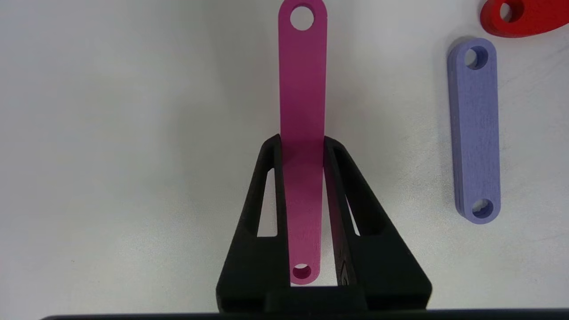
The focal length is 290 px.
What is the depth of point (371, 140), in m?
0.141
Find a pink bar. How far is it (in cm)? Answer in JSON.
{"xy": [301, 43], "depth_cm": 10.6}
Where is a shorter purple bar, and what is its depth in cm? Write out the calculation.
Location: (473, 79)
Endpoints: (471, 39), (477, 223)
Apparent span = sqrt((477 - 471)**2 + (223 - 39)**2) = 184 px
Actual span ~ 8.7 cm
Distance = focal length * actual span / apparent span = 290 * 8.7 / 184 = 13.7 cm
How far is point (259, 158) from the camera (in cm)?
11.3
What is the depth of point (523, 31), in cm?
12.4
